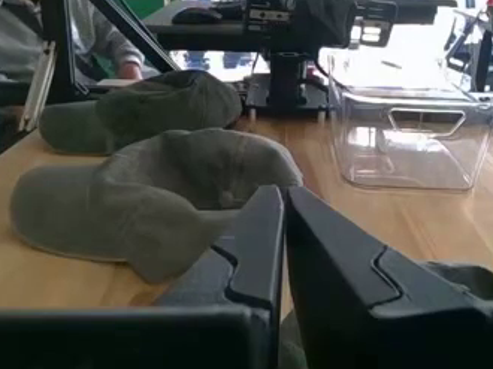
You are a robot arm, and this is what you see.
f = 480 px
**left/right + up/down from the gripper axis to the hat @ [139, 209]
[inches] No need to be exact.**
4 to the left, then 6 down

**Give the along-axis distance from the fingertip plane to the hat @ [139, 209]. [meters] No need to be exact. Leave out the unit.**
0.25

